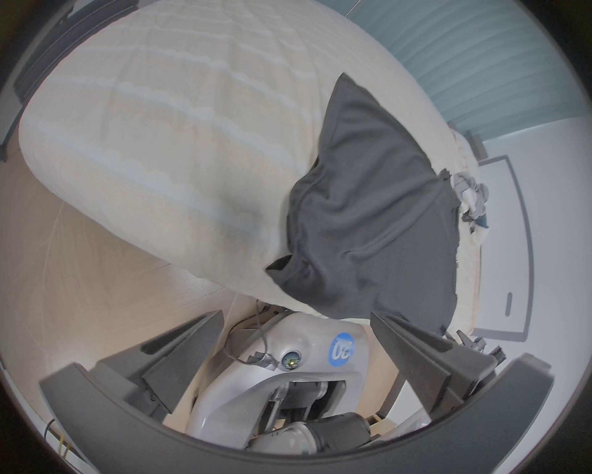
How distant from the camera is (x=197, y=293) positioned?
0.46 metres

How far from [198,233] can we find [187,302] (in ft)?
1.54

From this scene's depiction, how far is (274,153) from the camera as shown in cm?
14.5

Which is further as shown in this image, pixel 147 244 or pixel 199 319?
pixel 147 244

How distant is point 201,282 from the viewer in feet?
1.53

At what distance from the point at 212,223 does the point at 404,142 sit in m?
0.38

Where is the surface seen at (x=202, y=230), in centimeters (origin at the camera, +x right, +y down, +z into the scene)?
(-7.3, -0.5, 11.6)

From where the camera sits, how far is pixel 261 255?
0.446 feet

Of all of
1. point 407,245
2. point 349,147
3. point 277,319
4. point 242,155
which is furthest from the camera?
point 277,319

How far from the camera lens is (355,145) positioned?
190mm

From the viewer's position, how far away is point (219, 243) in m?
0.12

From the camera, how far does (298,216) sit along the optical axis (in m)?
0.15

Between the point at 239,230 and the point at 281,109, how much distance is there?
0.14 meters

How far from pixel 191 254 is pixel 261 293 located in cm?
7.2

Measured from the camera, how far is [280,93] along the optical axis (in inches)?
5.98

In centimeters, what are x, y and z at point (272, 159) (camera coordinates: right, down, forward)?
(-2.2, -7.4, 14.3)

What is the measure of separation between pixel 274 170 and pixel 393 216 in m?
0.18

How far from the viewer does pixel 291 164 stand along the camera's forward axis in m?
0.15

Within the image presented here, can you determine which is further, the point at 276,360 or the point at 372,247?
the point at 276,360

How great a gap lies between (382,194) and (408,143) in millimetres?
207

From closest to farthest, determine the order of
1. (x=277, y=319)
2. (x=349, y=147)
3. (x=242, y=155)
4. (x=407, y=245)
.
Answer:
1. (x=242, y=155)
2. (x=349, y=147)
3. (x=407, y=245)
4. (x=277, y=319)

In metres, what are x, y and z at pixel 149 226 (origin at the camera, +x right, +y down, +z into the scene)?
(-0.116, -0.008, 0.099)

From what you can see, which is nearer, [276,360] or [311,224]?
[311,224]
